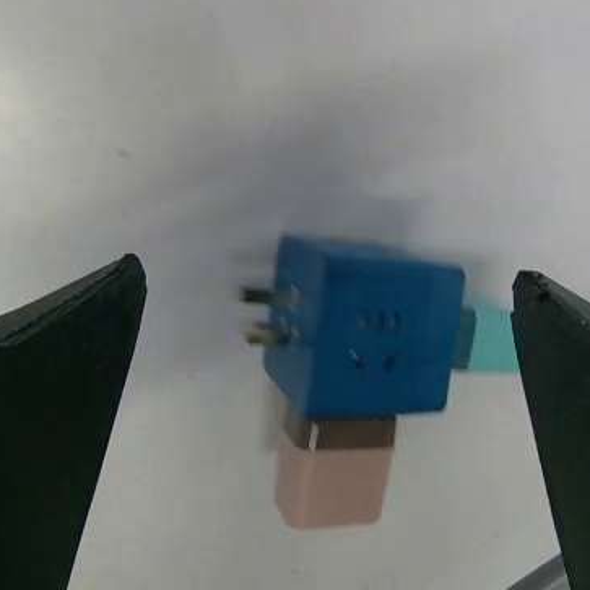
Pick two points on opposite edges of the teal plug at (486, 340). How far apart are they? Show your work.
Real span: about 2.9 cm
Endpoints: (486, 301), (486, 371)
Span in pixels = 371 - 301 = 70 px
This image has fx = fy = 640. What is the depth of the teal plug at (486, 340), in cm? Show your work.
Depth = focal length * real span / span in pixels = 640 * 2.9 / 70 = 26.5 cm
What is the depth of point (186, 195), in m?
0.258
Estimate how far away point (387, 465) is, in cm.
24.7
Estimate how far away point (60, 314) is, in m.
0.108
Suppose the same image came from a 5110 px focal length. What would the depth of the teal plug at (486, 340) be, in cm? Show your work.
Depth = focal length * real span / span in pixels = 5110 * 2.9 / 70 = 211.7 cm
